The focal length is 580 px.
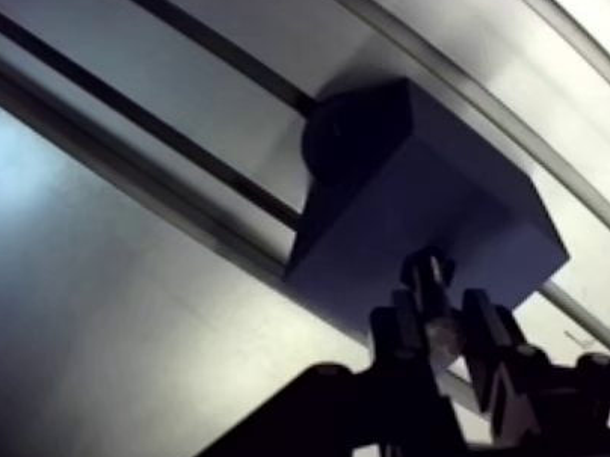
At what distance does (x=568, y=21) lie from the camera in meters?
0.219

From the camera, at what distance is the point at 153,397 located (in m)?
0.335

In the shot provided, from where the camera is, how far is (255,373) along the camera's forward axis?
31.4 centimetres

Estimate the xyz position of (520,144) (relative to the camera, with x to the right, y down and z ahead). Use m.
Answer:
(0.096, -0.039, 0.247)

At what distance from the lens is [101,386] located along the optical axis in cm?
33.7

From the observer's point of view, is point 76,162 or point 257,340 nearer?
point 76,162

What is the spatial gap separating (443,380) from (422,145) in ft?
0.574

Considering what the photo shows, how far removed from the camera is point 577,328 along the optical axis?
285mm

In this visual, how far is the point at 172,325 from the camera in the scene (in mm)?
303

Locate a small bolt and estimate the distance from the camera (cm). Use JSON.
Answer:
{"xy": [425, 287], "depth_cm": 18.0}

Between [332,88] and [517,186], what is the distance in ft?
0.285

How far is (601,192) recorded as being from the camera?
247 millimetres

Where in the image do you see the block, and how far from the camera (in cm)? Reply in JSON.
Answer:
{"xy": [432, 193], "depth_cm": 18.2}

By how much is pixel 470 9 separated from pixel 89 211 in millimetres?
199

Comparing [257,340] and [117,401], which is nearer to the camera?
[257,340]

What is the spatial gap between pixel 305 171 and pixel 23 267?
16.9 centimetres

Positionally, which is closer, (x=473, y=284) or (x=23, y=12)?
(x=473, y=284)

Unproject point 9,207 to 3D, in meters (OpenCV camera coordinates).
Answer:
(-0.156, -0.013, 0.279)

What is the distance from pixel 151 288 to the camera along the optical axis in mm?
293
